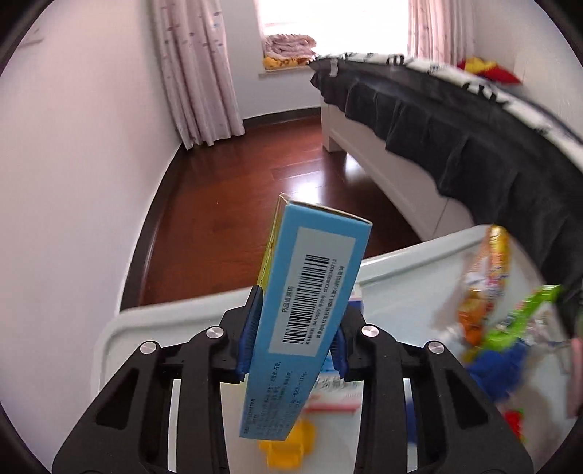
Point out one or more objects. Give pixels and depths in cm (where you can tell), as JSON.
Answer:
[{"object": "pale wall", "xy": [91, 164]}, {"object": "blue medicine box", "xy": [302, 292], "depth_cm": 7.3}, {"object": "white plastic lid", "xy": [401, 277], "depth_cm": 24.2}]

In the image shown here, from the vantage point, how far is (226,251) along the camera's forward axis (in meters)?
0.804

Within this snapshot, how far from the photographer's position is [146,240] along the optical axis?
81.3cm

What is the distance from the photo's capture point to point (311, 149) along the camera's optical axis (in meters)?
1.278

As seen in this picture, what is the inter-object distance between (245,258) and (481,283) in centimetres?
71.0

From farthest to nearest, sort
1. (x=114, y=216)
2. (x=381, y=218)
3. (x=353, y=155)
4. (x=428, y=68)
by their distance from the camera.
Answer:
(x=353, y=155) > (x=381, y=218) > (x=114, y=216) > (x=428, y=68)

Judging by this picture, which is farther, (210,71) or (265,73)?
(265,73)

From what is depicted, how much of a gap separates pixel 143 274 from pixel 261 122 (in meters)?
1.447

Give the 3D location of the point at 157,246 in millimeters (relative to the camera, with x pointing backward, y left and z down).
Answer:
(-861, 602, 41)

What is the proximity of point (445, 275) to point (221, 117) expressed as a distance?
1.649m

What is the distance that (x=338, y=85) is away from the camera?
2.403ft

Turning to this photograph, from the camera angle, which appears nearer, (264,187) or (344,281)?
(344,281)

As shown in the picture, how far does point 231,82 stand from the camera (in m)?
1.247

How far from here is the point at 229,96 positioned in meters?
1.312

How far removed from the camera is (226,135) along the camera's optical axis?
151.5cm

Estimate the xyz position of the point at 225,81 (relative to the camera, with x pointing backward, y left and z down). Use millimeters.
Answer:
(-1225, 468, -1073)

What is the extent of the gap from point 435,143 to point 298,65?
154.0 centimetres

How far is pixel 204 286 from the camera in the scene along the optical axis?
708mm
